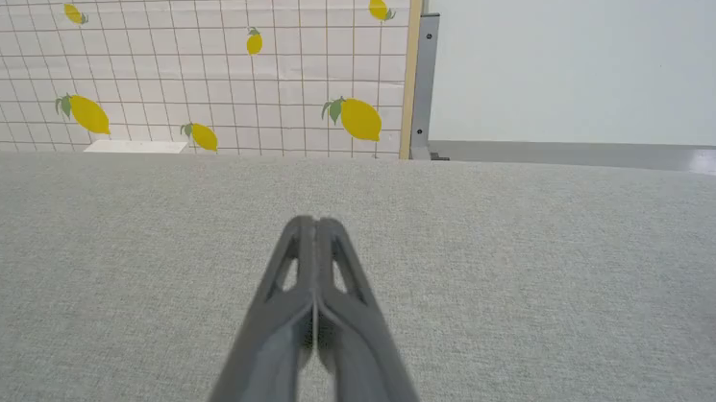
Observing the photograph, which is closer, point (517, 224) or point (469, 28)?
point (517, 224)

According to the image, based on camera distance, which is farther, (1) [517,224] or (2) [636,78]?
(2) [636,78]

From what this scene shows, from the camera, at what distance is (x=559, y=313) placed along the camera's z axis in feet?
0.919

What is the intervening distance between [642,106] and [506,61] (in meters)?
0.315

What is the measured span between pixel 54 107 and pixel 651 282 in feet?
3.593

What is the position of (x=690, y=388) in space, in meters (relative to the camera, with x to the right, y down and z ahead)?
(0.156, 0.088, 0.242)

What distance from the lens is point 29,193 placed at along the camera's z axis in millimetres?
379

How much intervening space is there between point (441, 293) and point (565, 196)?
0.564 feet

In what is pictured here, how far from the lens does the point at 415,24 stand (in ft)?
2.804

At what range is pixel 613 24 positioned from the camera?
1.014 m

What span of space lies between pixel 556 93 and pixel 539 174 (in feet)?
2.438

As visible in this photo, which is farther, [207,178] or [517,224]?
[207,178]

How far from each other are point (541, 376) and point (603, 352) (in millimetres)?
39

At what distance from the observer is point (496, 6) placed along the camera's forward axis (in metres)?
1.001

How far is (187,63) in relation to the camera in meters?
0.902

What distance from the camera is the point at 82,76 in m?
0.920

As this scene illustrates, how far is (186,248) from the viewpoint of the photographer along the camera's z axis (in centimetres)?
31.4

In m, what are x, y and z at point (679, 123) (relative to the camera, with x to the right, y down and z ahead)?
(0.705, -0.173, 1.121)

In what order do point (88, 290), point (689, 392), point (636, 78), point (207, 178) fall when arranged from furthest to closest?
point (636, 78) > point (207, 178) > point (88, 290) > point (689, 392)

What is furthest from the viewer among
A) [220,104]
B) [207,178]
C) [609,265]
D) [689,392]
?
[220,104]

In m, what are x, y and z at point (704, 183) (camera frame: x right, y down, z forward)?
(0.296, -0.015, 0.439)

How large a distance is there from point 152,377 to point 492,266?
20.9 centimetres

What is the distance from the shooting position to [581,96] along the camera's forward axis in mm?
1096
